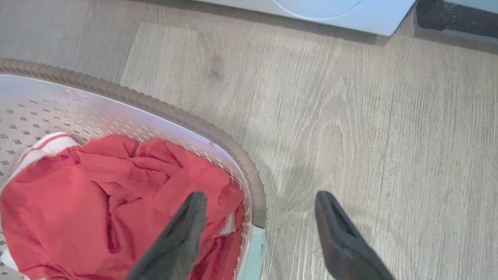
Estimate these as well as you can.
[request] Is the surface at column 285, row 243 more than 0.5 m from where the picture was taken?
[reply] nope
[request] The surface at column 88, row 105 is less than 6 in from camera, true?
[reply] nope
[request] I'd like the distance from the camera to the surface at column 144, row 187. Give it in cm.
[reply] 24.6 cm
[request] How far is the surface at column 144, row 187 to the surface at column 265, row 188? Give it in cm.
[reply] 14.5 cm
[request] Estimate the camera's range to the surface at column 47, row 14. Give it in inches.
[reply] 16.2 in
